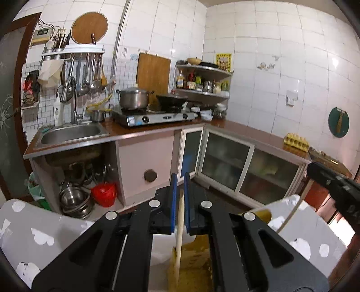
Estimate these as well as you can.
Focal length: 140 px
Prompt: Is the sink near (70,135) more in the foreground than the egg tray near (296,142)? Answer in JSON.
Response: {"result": true}

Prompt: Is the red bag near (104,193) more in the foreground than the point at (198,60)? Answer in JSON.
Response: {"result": true}

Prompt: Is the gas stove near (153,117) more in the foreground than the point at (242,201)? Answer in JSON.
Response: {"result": true}

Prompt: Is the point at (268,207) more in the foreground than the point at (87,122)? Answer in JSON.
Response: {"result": true}

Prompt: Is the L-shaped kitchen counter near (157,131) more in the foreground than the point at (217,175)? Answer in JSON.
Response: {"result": true}

